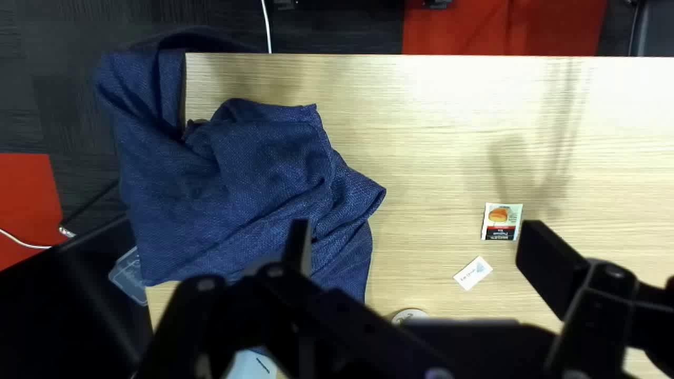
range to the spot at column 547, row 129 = 56 centimetres
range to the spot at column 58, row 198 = 147 centimetres
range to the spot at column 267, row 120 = 54 centimetres
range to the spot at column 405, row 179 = 59 centimetres
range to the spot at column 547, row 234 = 14 centimetres
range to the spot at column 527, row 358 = 8 centimetres
